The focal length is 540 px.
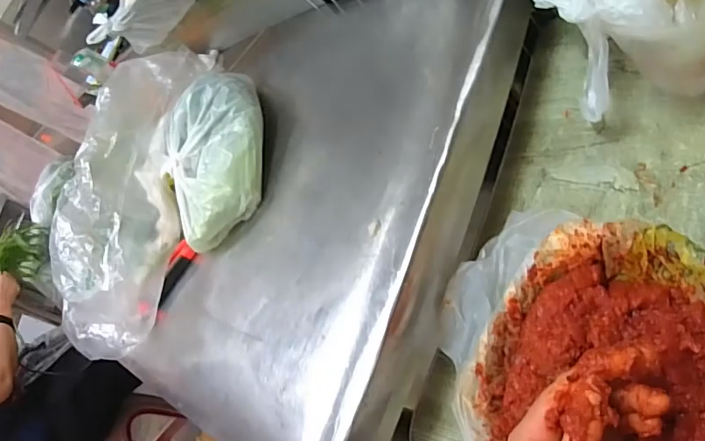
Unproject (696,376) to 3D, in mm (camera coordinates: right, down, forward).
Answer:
(227, 93, 289)

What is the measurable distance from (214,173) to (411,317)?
1.013ft

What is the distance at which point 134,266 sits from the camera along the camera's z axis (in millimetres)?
704

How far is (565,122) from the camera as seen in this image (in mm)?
523

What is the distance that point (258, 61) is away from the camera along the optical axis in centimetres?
83.2

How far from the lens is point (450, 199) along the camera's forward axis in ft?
1.512

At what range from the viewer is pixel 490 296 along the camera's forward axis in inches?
17.52

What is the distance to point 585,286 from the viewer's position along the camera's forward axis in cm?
36.6

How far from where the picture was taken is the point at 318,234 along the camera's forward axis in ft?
1.697

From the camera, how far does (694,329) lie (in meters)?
0.303

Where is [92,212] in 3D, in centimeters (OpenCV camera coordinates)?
(-33.2, -1.9, 63.7)

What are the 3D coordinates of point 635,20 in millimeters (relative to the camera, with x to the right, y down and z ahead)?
(220, -165, 364)

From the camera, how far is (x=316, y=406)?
16.07 inches

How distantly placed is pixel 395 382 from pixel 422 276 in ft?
0.296
